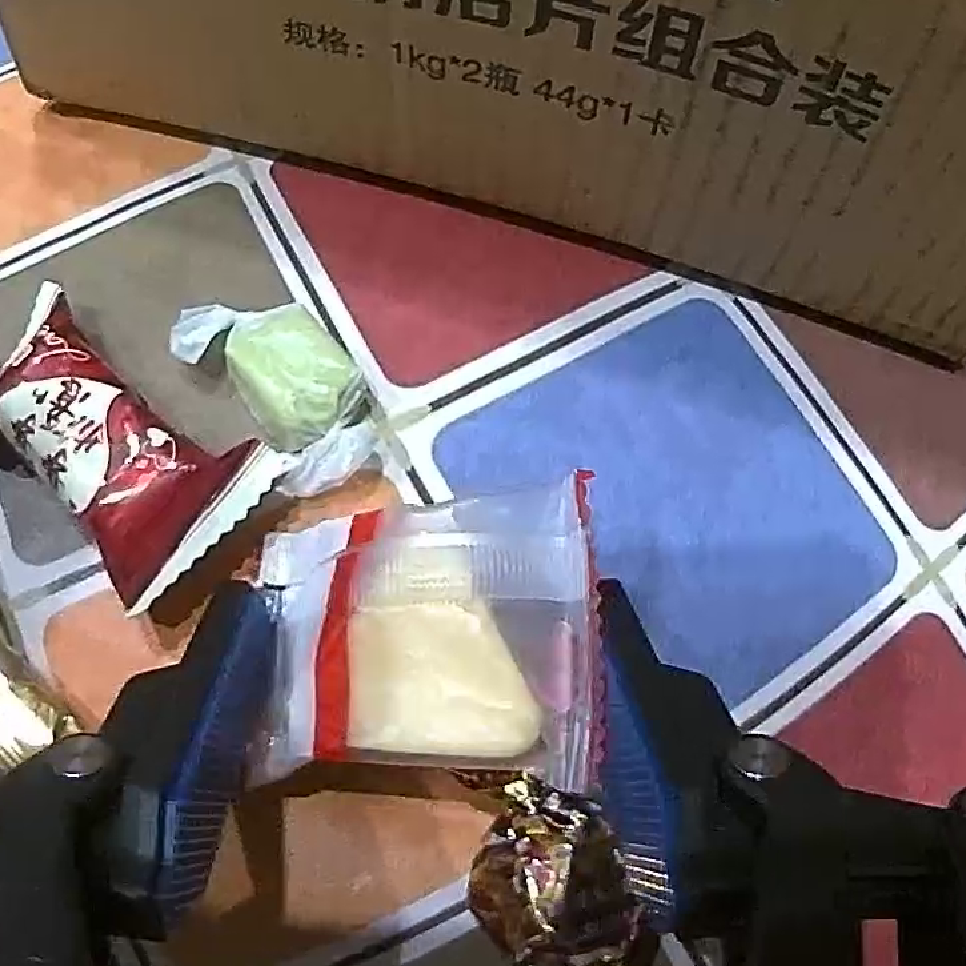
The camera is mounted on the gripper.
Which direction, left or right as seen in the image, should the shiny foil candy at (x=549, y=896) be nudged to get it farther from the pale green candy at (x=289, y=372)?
Right.
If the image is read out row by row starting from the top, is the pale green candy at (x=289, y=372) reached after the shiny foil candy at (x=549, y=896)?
No.
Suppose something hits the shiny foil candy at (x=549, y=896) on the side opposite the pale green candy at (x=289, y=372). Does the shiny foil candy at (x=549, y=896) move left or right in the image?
Left.
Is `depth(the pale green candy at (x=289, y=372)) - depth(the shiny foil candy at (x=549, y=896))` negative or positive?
Positive.
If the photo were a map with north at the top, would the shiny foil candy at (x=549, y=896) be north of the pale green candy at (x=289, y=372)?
No.
